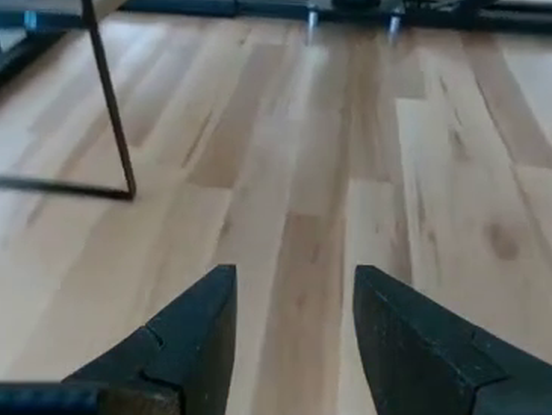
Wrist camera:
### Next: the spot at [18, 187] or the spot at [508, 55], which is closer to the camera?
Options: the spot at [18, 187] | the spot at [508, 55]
the spot at [18, 187]

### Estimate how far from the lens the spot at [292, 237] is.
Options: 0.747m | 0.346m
0.346m

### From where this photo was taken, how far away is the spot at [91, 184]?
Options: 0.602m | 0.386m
0.386m

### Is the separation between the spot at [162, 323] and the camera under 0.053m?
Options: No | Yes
No

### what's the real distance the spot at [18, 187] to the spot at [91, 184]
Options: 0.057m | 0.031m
0.057m

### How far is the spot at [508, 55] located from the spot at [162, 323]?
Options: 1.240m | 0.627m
0.627m

